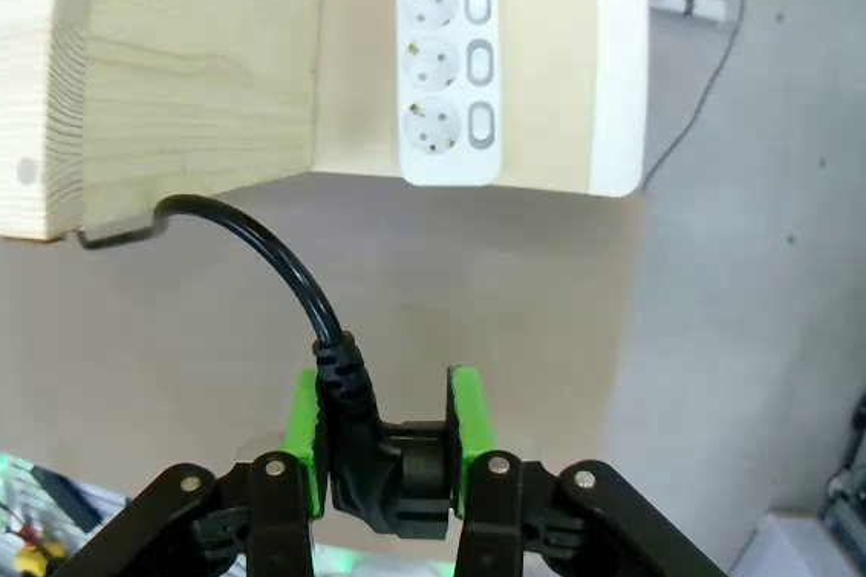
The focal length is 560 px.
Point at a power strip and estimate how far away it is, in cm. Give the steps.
Position in the image: (449, 84)
Edge pixels: (396, 58), (499, 55)
Size in the image = sqrt((499 - 396)^2 + (58 - 55)^2) = 103 px
Physical size ≈ 6.9 cm
Depth = focal length * physical size / size in the image = 560 * 6.9 / 103 = 37.5 cm
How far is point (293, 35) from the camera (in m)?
0.340
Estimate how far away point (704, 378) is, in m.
1.349
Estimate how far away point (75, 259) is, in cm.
52.8
